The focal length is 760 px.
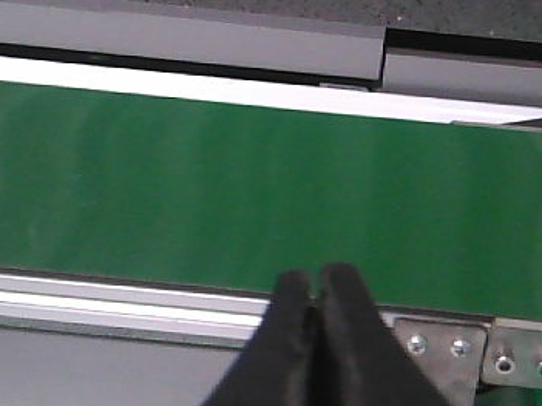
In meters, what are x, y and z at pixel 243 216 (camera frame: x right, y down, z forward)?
(-0.012, 0.006, 0.326)

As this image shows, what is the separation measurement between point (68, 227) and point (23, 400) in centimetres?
7.8

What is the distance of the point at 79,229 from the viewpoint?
314 millimetres

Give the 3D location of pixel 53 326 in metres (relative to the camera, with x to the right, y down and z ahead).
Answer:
(-0.083, 0.047, 0.306)

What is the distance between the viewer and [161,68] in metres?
0.61

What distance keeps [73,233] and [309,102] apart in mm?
296

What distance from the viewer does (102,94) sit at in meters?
0.41

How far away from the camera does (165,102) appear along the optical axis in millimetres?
407

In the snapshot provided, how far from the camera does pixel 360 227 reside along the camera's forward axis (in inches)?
12.73

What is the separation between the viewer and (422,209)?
0.34 meters

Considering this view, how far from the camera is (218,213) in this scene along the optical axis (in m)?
0.33

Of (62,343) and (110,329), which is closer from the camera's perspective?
(110,329)

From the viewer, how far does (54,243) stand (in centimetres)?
30.6

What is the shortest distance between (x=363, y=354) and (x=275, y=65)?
0.53 metres

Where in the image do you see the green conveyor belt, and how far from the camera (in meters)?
[209, 193], 0.339 meters

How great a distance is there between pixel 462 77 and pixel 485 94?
2.4 centimetres

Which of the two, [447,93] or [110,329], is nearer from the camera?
[110,329]

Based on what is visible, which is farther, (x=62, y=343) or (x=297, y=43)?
(x=297, y=43)
